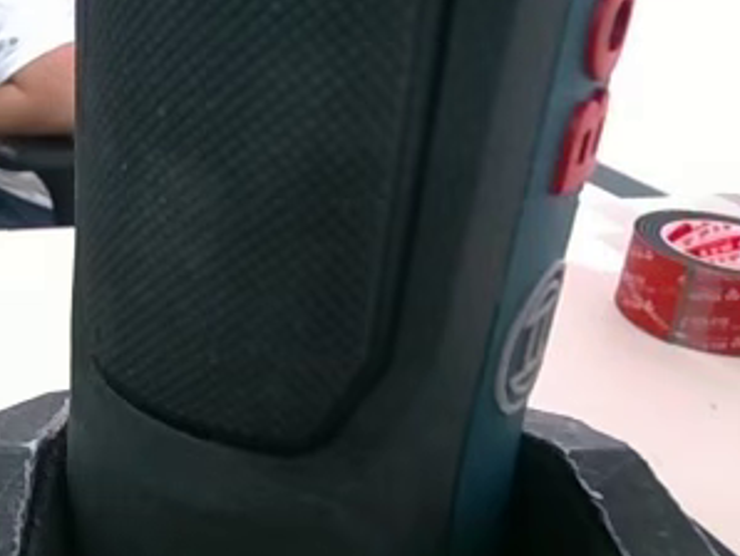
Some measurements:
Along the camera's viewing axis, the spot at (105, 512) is 2.7 inches out.
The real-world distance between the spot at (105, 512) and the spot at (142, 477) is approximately 0.2 inches.
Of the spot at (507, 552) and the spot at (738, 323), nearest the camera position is the spot at (507, 552).
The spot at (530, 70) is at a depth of 2.3 inches.
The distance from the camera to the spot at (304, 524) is 2.5 inches.
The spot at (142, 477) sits 2.6 inches from the camera.
